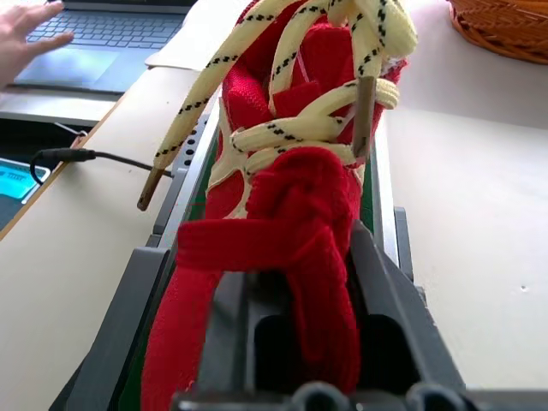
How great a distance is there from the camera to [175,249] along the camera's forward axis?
138mm

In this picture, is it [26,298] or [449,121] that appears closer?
[26,298]

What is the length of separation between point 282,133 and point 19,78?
60.5cm

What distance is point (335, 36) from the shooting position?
80 millimetres

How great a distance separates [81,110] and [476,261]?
0.50m

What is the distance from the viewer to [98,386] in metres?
0.10

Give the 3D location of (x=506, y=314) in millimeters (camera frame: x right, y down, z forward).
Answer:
(123, 57, 175)

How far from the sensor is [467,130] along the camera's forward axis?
0.27m

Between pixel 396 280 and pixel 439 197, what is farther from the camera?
pixel 439 197

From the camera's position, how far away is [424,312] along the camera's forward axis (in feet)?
0.20

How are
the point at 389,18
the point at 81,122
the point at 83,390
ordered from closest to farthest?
the point at 389,18 → the point at 83,390 → the point at 81,122

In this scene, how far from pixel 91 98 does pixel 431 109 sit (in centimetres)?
44.6

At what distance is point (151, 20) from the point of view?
23.87 inches

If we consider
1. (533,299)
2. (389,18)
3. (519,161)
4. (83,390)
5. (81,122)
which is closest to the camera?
(389,18)

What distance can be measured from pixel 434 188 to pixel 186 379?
0.21 meters

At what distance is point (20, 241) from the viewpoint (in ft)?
0.73

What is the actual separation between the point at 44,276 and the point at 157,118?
158mm

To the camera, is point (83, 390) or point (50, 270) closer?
point (83, 390)

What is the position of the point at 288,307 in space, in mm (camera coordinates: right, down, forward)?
(3, 17, 58)

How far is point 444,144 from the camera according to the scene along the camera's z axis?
262 mm

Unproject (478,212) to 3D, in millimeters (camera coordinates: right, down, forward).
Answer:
(135, 4, 218)

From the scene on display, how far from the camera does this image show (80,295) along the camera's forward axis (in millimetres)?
198

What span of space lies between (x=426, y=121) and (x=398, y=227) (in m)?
0.18
